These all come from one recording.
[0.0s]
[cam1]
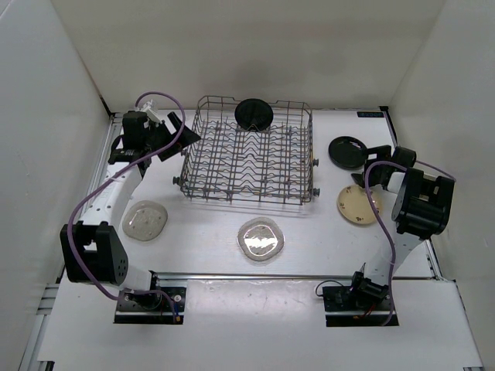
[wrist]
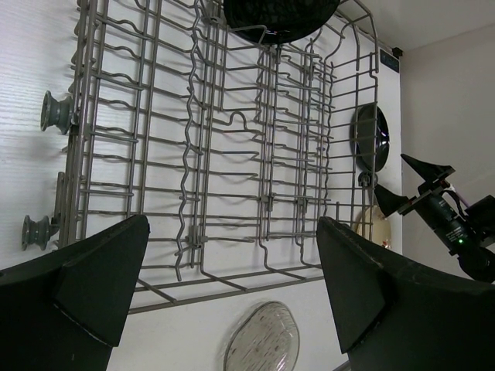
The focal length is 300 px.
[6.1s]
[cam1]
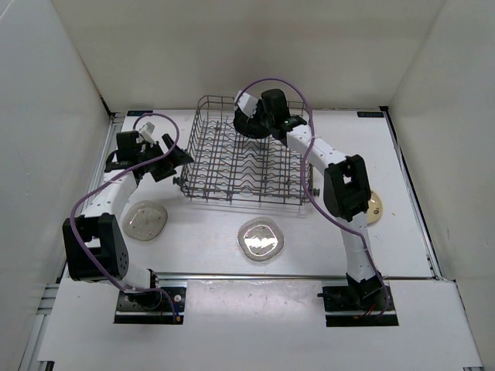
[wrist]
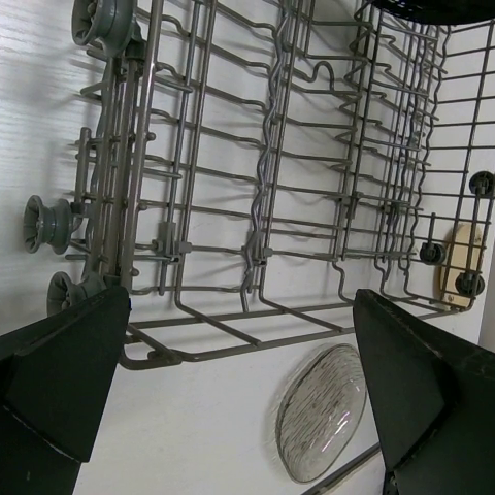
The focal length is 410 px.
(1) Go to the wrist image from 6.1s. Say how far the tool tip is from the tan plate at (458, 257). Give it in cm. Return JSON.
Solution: {"estimate_cm": 44.0}
